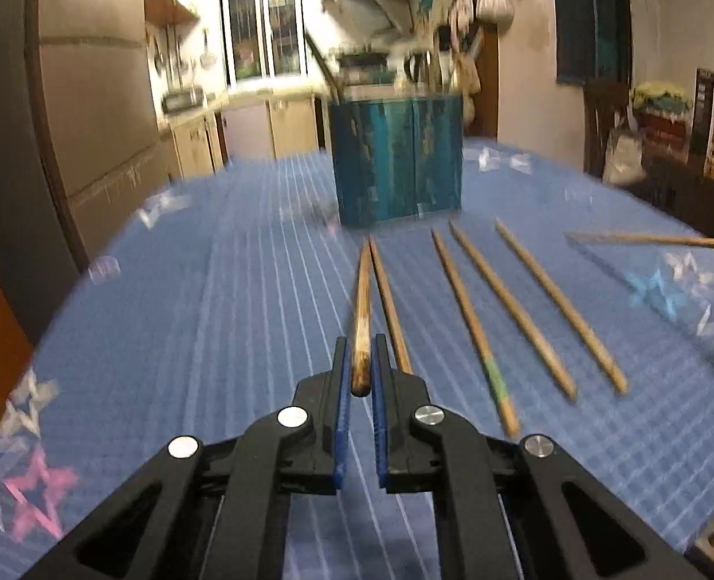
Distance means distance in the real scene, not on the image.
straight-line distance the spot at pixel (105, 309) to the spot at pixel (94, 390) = 0.111 m
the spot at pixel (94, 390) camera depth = 0.193 m
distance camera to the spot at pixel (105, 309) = 0.274 m
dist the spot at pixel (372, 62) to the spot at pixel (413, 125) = 1.928 m
